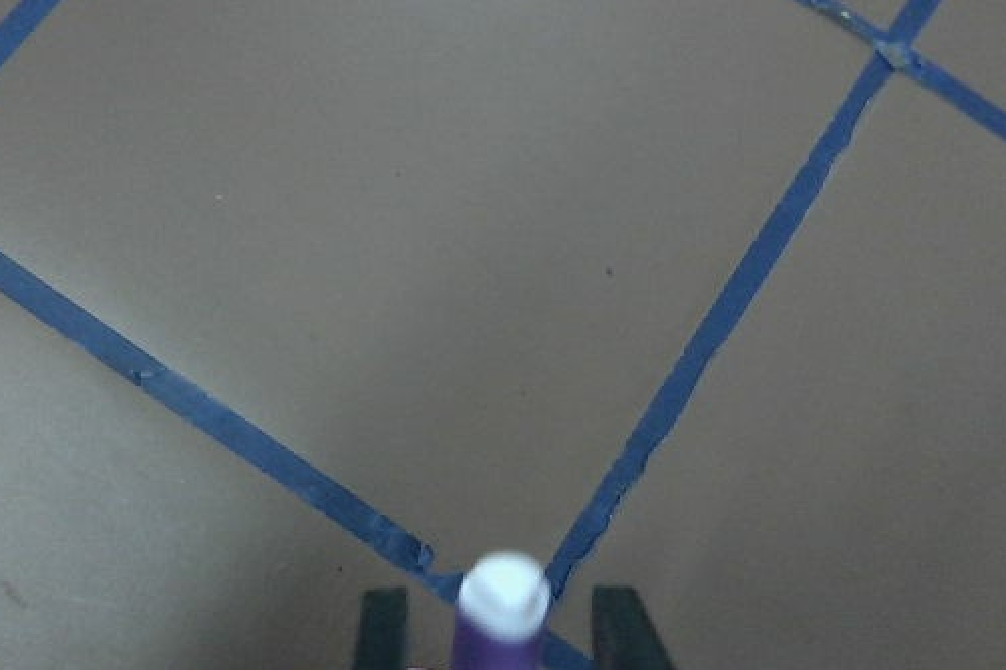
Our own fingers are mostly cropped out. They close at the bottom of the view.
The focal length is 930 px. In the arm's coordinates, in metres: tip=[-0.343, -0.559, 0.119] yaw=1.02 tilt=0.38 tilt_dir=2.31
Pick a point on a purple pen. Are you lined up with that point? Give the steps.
Purple pen: at (499, 606)
Spot straight below the gripper: (497, 642)
Error right in the image: about 0.000 m
Error up in the image: about 0.006 m
Image right, in the arm's axes = (cos(yaw), sin(yaw)) = (cos(1.02), sin(1.02)) = (0.523, 0.852)
Image up, in the arm's axes = (-sin(yaw), cos(yaw)) = (-0.852, 0.523)
Move = error right * image right + error up * image up = 0.000 * (0.523, 0.852) + 0.006 * (-0.852, 0.523) = (-0.005, 0.003) m
New position = tip + move = (-0.343, -0.559) + (-0.005, 0.003) = (-0.348, -0.556) m
Length of the move = sqrt((-0.005)^2 + 0.003^2) = 0.006 m
Lined up (within 0.02 m)? 0.006 < 0.02, so yes
